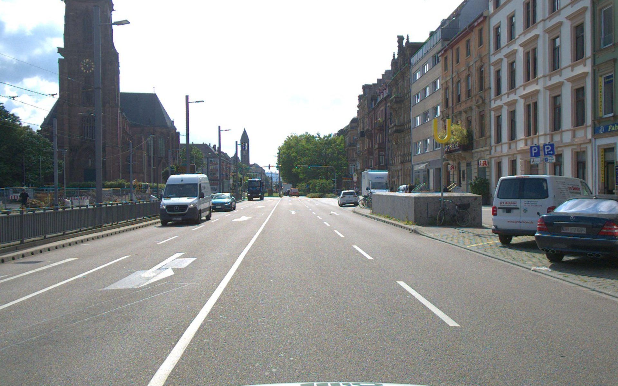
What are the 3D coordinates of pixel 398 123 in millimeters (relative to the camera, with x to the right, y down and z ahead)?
(12458, -9391, 76406)

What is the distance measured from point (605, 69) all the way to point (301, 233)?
62.3 feet

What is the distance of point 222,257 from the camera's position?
12601 millimetres

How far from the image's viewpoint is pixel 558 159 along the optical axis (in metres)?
32.2

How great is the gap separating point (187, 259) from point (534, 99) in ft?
97.2

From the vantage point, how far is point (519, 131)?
3720cm

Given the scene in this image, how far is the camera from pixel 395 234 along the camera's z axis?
1974 cm

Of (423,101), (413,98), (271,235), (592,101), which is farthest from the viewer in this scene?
(413,98)

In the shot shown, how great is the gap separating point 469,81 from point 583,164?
1963 centimetres

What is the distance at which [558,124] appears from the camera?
3217 cm

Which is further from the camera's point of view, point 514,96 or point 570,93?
point 514,96

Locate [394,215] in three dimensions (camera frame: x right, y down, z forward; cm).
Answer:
(417, 126, 2713)

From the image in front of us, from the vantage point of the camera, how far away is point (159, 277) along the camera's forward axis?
382 inches

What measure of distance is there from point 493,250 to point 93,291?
10007mm

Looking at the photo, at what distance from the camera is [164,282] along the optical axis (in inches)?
360

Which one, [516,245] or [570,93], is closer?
[516,245]

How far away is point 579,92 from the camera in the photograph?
97.7 ft

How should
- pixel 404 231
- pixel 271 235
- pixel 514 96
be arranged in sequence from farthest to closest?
pixel 514 96
pixel 404 231
pixel 271 235

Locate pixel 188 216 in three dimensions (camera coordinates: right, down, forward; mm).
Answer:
(-6633, 1362, 27359)

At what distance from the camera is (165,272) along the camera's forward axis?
10.4m

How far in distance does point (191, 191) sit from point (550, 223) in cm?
2203

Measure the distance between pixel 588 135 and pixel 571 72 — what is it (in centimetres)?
409

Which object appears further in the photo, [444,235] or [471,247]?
[444,235]
